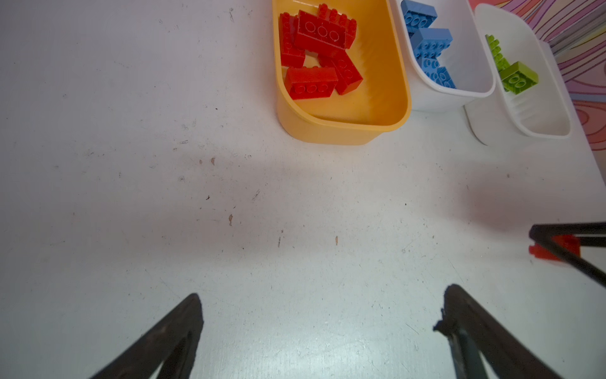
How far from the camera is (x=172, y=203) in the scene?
21.2 centimetres

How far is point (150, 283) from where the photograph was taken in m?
0.191

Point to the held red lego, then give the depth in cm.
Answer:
(554, 249), 21.4 cm

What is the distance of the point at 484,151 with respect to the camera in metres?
0.375

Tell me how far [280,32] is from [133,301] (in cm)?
33.0

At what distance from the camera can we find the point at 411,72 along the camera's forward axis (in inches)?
11.29

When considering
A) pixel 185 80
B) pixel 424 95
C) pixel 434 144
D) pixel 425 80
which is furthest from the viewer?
pixel 434 144

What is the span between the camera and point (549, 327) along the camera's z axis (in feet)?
1.035

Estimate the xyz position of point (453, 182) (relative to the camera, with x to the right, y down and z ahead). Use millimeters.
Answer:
(234, -6, 333)

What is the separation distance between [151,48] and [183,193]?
0.168 meters

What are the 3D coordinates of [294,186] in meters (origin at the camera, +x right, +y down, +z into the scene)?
(-0.013, 0.000, 0.254)

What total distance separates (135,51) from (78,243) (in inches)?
7.77

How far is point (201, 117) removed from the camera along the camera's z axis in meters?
0.242

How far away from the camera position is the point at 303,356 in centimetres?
21.2

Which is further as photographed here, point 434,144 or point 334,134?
point 434,144

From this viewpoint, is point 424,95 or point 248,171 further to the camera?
point 424,95

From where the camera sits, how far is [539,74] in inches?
15.60

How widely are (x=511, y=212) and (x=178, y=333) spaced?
1.577ft
